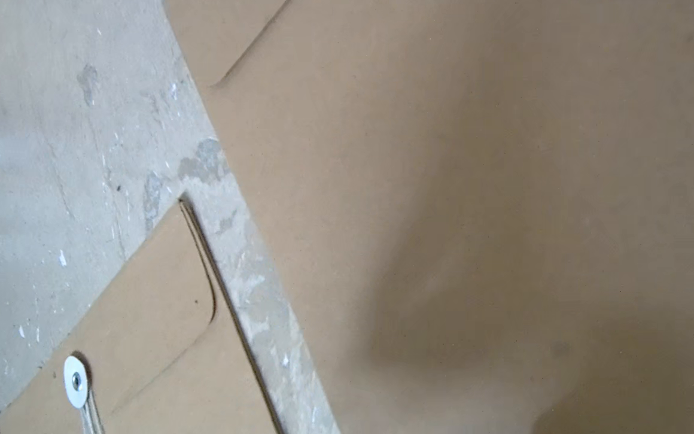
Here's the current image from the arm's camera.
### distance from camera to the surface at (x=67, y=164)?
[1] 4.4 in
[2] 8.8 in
[2] 8.8 in

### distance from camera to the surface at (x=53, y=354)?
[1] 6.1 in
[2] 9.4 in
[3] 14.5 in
[2] 9.4 in

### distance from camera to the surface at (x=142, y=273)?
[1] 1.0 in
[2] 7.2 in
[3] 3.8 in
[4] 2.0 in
[2] 7.2 in

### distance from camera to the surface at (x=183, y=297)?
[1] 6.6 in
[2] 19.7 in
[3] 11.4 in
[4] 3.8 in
[1] 6.6 in

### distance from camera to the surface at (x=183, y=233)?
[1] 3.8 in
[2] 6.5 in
[2] 6.5 in

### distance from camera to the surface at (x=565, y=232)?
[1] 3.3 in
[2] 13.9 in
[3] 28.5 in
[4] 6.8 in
[1] 3.3 in

